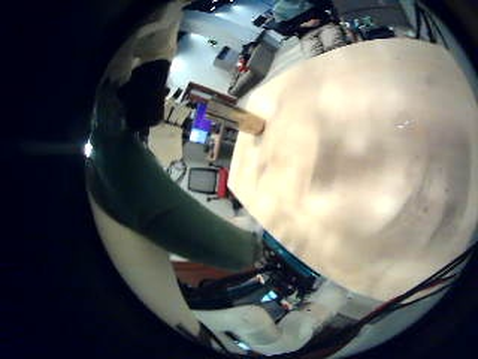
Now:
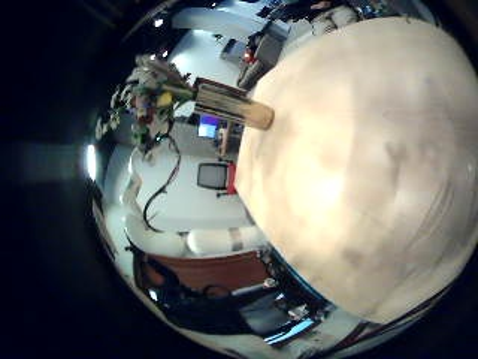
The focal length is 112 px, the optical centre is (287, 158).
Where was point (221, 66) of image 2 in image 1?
[214, 72]
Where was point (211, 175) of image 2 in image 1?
[201, 180]
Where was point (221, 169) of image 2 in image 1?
[211, 174]
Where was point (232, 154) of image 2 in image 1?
[222, 159]
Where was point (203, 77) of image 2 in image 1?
[197, 82]
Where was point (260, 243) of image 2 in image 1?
[253, 230]
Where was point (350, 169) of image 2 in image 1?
[316, 159]
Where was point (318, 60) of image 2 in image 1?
[300, 83]
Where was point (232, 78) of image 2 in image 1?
[224, 85]
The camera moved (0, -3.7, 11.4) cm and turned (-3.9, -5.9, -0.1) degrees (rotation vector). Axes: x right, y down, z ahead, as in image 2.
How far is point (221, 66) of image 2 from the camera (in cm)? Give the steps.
Match in image 1: (214, 72)
Lens distortion: too large to triangulate
Estimated depth ≈ 291.4 cm
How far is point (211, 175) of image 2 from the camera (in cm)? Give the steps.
Match in image 1: (201, 180)
Lens distortion: too large to triangulate
Estimated depth ≈ 169.9 cm
